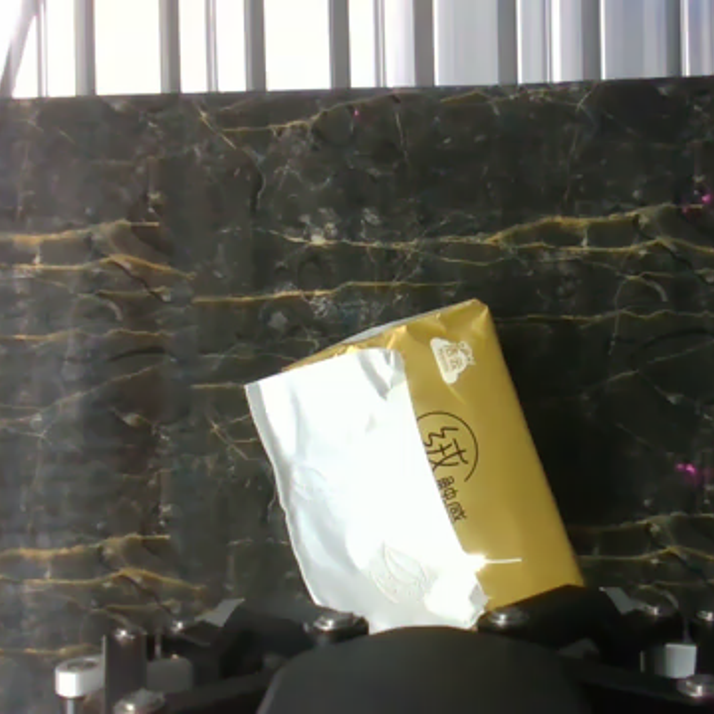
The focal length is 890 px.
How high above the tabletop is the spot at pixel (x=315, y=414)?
~58 millimetres
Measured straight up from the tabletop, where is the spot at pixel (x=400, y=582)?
~58 millimetres
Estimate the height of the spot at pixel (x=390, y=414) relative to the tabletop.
~59 millimetres
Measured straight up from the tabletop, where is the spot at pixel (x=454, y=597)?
~59 millimetres
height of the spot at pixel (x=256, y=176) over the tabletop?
~0 millimetres
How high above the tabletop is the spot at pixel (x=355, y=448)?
~57 millimetres
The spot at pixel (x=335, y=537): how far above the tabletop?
~58 millimetres
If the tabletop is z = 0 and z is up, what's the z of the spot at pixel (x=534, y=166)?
~0 millimetres
